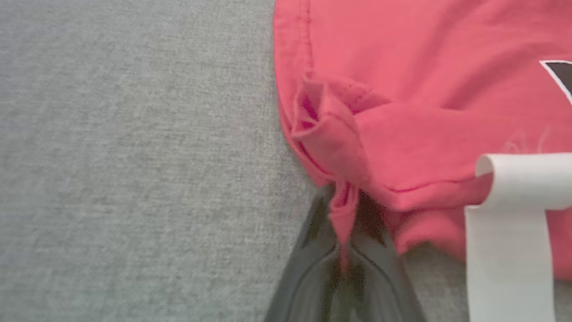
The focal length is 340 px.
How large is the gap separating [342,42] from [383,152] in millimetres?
81

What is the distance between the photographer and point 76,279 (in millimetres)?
90

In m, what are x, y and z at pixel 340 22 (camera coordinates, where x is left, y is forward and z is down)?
(-0.028, 0.172, -0.070)

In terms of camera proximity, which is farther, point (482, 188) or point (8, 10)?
point (8, 10)

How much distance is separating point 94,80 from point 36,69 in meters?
0.02

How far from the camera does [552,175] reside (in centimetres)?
7.4

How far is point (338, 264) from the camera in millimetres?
79

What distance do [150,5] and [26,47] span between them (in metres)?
0.06

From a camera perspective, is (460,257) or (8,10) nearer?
(460,257)

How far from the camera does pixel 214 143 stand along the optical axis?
0.12 meters

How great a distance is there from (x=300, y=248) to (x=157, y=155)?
0.197 feet

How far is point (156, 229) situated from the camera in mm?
99

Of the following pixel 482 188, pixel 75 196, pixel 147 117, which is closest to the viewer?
pixel 482 188

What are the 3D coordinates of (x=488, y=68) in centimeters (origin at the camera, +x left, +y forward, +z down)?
(-9.5, 14.8, -4.4)

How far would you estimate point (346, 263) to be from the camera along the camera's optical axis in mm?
81

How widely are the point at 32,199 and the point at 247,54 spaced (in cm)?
9.5

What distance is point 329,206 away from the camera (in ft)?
0.30

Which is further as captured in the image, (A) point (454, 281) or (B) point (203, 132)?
(B) point (203, 132)

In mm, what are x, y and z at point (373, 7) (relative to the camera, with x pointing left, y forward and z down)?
(-49, 188, -87)

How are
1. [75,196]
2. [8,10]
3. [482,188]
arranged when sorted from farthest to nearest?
[8,10], [75,196], [482,188]

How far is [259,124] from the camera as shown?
0.13 meters

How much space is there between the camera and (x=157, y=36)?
162 mm

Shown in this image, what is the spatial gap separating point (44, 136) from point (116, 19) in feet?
0.26
